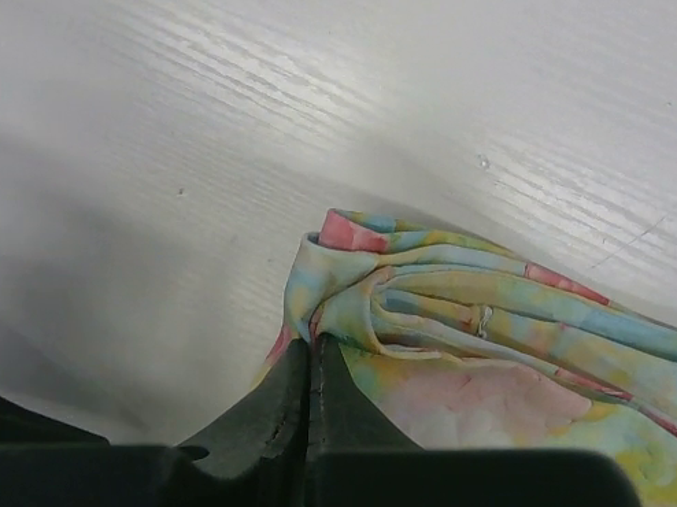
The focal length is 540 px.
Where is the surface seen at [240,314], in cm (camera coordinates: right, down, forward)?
(-4.1, 2.6, 22.5)

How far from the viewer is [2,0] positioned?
0.677ft

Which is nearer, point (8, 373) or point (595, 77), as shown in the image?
point (595, 77)

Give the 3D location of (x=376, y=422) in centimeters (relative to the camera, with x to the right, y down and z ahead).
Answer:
(0.6, 2.7, 8.6)

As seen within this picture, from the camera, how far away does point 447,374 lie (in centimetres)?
19.2

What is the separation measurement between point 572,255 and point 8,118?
0.23m

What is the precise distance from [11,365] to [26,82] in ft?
0.40

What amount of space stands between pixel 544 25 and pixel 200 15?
0.409 ft

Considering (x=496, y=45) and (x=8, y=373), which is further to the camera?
(x=8, y=373)

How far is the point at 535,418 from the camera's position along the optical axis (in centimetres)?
19.6

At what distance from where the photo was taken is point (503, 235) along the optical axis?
0.693 ft

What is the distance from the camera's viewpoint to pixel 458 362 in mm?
192

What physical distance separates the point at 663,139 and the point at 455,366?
114 mm

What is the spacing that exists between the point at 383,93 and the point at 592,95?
76 millimetres

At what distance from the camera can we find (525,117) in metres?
0.20

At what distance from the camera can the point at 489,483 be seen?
32 mm

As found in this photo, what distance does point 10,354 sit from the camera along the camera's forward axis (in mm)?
236

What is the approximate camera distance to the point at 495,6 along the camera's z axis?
7.73 inches

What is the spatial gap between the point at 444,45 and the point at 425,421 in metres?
0.14

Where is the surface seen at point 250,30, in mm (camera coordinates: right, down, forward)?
(-33, -82, 203)
